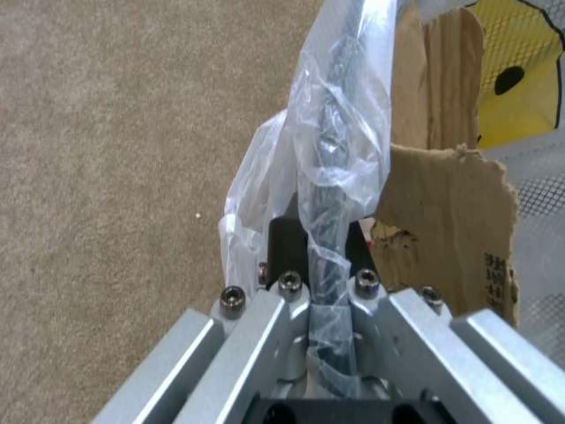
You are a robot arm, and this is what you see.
So how far away from us is the spot at pixel (42, 356) in this picture? In centimetres, please.
Somewhere near 30.7 centimeters.

How far away from the viewer does the spot at pixel (280, 45) sit? In centimetres, please.
Its depth is about 48.1 centimeters.

Pick the farther one: the spot at pixel (289, 32) or the spot at pixel (248, 123).
The spot at pixel (289, 32) is further.

I want to know how far the spot at pixel (20, 334) is from the camera. In centimetres, please.
It's 31.0 centimeters away.

Tell me the distance from the camera to the spot at pixel (153, 221). In centimetres, please.
It's roughly 36.6 centimeters from the lens.

